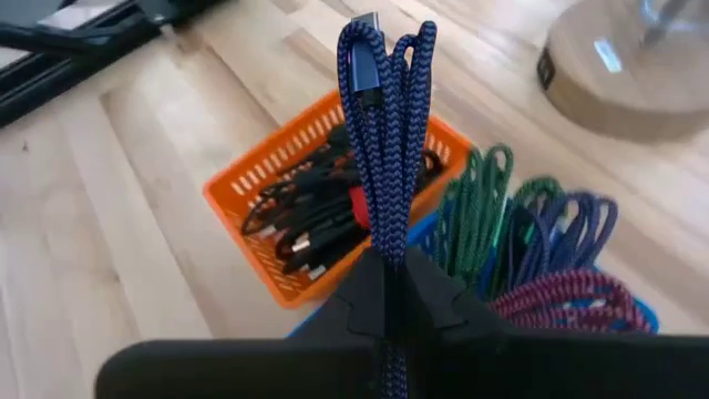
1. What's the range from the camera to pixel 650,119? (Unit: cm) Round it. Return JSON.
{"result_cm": 25}
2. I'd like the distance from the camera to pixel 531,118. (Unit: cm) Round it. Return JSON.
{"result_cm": 30}
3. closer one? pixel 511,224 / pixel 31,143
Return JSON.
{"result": "pixel 511,224"}
